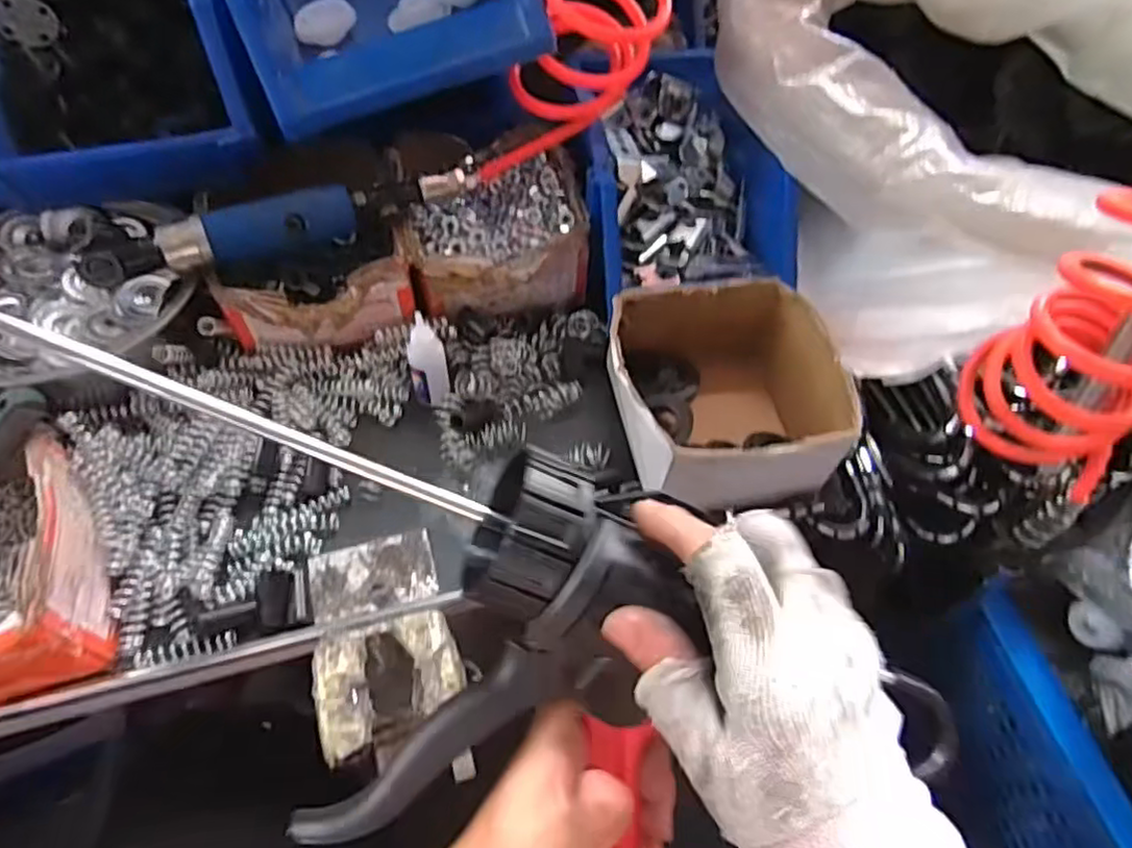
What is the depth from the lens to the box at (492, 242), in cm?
55.4
